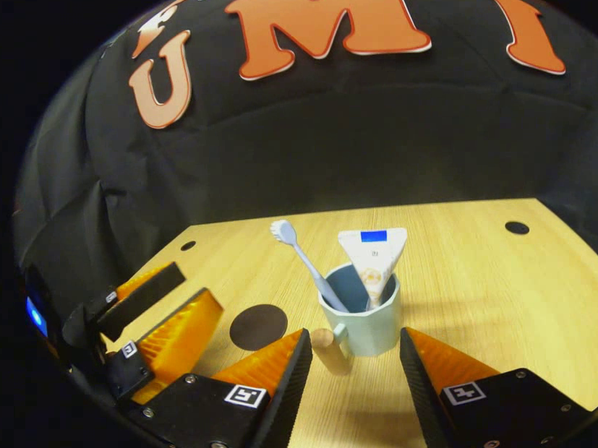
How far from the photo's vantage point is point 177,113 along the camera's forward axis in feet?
1.495

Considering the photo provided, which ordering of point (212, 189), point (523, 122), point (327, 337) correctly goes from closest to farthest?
point (327, 337) < point (523, 122) < point (212, 189)

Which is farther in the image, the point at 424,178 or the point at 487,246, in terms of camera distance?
the point at 424,178

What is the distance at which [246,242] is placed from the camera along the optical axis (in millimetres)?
520

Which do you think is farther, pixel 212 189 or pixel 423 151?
pixel 212 189

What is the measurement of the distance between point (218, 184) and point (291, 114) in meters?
0.285

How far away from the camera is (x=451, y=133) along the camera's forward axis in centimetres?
32.0

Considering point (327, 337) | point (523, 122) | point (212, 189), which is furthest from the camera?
point (212, 189)

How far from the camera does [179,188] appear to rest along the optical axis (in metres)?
0.620

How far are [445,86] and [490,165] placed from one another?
0.202 metres

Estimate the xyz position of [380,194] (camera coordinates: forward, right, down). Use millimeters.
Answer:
(464, 171, -74)

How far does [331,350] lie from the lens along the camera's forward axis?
0.156m

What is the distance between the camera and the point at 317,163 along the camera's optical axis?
1.507ft

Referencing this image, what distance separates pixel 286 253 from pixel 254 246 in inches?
3.86

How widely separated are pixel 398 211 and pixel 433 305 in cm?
27.0

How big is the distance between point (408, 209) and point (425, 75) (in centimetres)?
31.3

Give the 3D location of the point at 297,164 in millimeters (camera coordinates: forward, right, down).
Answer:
(474, -7, -142)

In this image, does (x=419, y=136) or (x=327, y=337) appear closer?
(x=327, y=337)

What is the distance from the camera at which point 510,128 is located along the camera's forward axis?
0.834 ft

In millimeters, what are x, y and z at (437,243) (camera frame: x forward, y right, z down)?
(328, 224, 36)

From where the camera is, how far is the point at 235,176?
0.545 meters

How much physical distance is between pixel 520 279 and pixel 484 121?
0.317m

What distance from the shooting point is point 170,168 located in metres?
0.578
